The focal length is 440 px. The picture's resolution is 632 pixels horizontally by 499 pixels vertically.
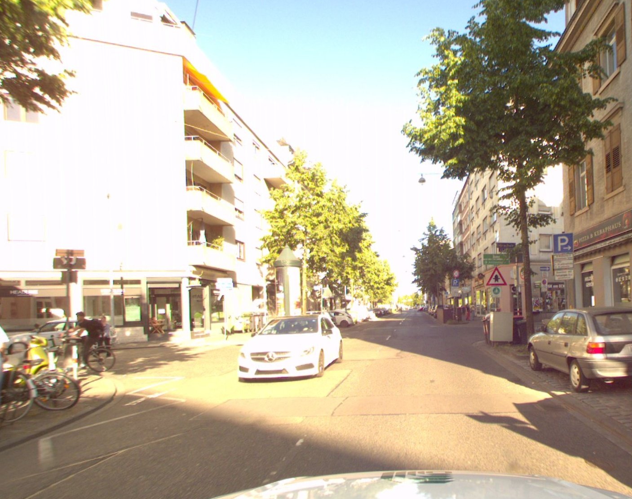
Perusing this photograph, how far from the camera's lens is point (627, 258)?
1291 centimetres

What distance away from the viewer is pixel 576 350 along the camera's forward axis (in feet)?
21.0

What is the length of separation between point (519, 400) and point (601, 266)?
10.6 meters

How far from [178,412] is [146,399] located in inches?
67.4

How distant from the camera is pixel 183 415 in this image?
6.88 metres

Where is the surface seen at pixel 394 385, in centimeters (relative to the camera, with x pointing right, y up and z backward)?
(153, -261, -817)

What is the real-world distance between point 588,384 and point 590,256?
1094 centimetres

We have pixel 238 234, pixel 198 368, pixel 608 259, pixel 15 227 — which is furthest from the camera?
pixel 238 234

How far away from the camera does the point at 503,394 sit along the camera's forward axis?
6922 mm

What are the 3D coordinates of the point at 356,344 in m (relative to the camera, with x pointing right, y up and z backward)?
(1.69, -3.82, -17.50)

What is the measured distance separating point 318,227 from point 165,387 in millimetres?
20032

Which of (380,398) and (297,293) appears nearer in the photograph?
(380,398)

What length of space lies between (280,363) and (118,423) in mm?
3495

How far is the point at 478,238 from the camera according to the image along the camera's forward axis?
44.2 metres

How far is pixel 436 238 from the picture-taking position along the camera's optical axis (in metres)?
62.5

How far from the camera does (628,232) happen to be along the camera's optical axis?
476 inches

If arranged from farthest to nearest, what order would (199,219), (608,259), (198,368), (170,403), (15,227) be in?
(199,219) > (15,227) > (608,259) > (198,368) > (170,403)

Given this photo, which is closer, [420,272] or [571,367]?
[571,367]

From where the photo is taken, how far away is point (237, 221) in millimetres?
33365

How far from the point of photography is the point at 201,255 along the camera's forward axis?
25930 mm

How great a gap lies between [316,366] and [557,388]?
512 centimetres

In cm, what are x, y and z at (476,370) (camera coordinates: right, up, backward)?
(377, -281, -954)

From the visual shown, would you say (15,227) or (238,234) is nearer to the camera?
(15,227)
